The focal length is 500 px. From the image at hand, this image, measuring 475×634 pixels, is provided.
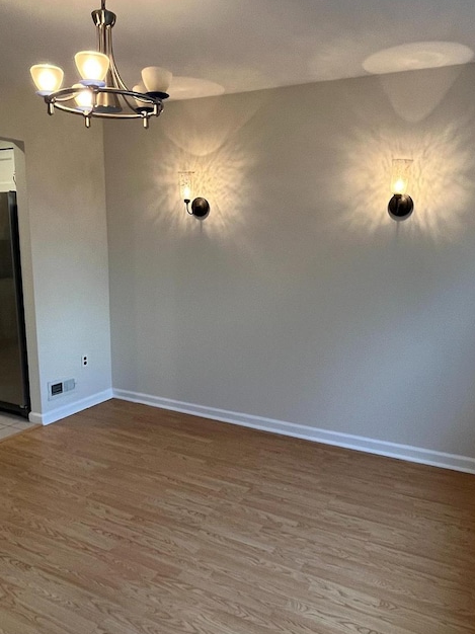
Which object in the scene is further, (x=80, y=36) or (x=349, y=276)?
(x=349, y=276)

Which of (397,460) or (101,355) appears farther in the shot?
(101,355)

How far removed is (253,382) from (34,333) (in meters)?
1.77

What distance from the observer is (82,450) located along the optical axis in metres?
3.59

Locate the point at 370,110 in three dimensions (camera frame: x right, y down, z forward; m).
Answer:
(0.86, -1.33, 3.30)

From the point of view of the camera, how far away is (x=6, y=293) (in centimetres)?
401

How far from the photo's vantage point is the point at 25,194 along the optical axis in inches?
148

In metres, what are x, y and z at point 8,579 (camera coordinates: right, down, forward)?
(-1.02, 1.18, 2.22)

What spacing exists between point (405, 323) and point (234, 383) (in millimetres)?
1440

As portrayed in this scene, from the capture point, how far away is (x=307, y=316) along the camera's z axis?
3690 millimetres

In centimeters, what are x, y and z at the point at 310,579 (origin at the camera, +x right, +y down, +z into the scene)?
(33, 120, 226)

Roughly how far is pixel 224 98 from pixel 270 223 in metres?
0.99

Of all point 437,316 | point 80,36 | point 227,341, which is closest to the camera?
point 80,36

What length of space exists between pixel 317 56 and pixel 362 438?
250cm

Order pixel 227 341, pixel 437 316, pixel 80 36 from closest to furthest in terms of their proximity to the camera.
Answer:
pixel 80 36 → pixel 437 316 → pixel 227 341

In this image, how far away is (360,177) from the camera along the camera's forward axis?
338cm

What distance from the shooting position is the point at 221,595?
2.15 meters

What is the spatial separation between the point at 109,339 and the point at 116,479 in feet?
5.71

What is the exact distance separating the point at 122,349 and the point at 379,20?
3257mm

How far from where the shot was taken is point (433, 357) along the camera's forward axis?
10.8 ft

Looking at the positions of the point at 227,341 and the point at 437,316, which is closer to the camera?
the point at 437,316

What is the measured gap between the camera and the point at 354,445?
12.0ft

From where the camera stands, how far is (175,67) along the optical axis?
3.13m
